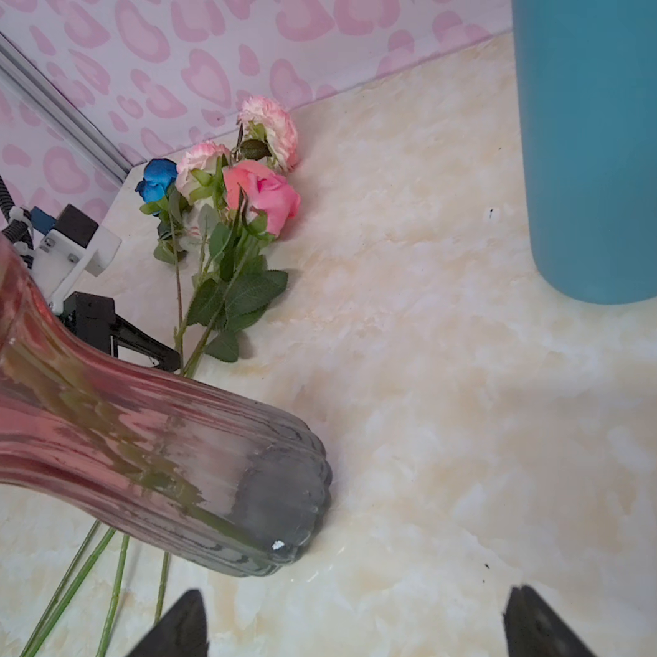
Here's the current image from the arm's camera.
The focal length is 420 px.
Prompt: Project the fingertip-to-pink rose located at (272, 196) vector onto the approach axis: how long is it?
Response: about 38.6 cm

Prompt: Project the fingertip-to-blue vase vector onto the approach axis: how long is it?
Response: about 11.2 cm

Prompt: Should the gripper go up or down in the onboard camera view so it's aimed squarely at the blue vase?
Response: up

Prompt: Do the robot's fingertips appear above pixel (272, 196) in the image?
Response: no

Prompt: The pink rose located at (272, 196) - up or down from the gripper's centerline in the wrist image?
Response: up

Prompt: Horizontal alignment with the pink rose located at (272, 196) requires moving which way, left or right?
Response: left

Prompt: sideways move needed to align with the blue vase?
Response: 10.2 cm right

